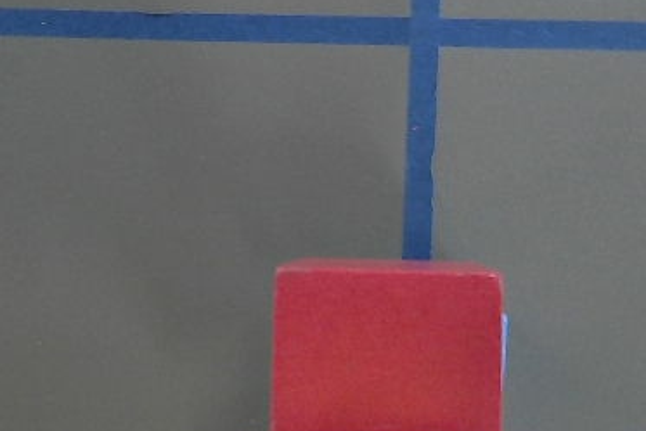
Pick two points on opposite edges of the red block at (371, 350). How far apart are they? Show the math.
Actual size ≈ 5.0 cm
Endpoints: (274, 350), (503, 351)
Size in the image = √((503 - 274)² + (351 - 350)²) = 229 px
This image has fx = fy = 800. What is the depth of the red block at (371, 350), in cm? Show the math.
Depth = focal length × actual size / size in the image = 800 × 5.0 / 229 = 17.5 cm
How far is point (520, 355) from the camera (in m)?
0.270
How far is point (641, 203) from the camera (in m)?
0.270
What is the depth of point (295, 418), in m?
0.178
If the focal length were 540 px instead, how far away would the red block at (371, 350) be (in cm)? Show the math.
Depth = focal length × actual size / size in the image = 540 × 5.0 / 229 = 11.8 cm
